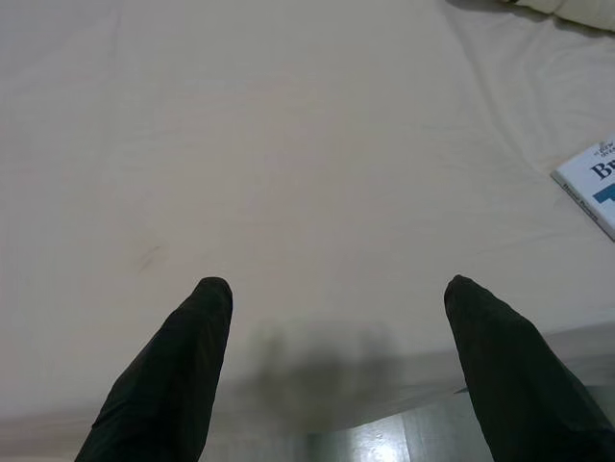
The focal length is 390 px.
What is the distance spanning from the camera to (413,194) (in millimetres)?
338

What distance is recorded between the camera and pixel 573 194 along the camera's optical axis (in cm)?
31.8

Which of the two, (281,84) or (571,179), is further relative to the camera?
(281,84)

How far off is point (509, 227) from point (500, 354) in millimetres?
271

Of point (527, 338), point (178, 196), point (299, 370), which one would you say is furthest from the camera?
point (178, 196)

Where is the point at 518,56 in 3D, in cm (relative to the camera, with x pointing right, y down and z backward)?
(21.3, -17.7, -39.2)

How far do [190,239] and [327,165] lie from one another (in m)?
0.14

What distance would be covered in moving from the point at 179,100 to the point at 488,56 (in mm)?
330

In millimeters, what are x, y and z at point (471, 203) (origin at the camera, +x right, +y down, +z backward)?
(137, -22, -328)

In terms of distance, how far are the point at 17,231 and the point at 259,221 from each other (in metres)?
0.23

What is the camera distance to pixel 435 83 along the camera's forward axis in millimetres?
390

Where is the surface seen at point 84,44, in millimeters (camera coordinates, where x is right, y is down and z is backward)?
(-286, -234, -488)

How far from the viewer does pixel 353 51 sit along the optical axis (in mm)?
424

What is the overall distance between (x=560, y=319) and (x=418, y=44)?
0.996 ft

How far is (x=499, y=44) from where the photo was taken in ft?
1.32

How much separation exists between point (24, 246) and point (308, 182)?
27.1 cm

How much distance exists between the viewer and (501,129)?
0.36 m

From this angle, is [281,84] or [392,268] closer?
[392,268]

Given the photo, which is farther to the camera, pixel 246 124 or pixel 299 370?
pixel 246 124

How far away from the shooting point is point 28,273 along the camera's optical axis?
1.133 ft

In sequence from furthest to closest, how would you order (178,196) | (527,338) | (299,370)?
1. (178,196)
2. (299,370)
3. (527,338)

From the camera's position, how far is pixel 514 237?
31.1 centimetres

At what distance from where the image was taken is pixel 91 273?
0.34m
